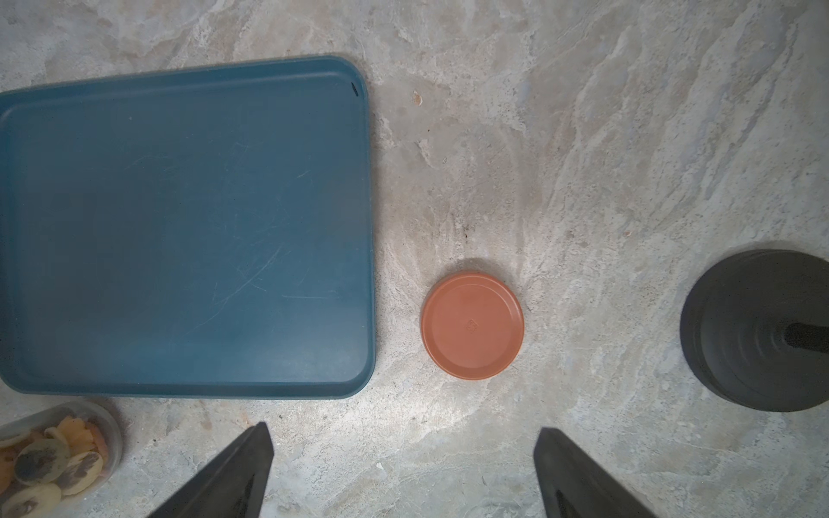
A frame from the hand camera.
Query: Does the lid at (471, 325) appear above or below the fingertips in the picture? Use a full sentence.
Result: The lid at (471, 325) appears above the fingertips in the picture.
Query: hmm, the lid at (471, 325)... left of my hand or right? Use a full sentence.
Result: From the hand's current position, the lid at (471, 325) is to the right.
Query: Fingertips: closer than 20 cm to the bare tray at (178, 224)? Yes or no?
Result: No
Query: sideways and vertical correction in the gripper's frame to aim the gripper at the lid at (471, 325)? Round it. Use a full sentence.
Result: The sideways and vertical offset from the gripper's axis to the lid at (471, 325) is 5 cm right and 5 cm down.
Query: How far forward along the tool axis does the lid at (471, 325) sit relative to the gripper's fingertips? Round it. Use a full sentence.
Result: Counting only the direction the gripper points, the lid at (471, 325) is ahead of the jaw tips by 13 cm.
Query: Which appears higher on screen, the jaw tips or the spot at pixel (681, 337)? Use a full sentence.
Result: The spot at pixel (681, 337) is higher in the 2D image.
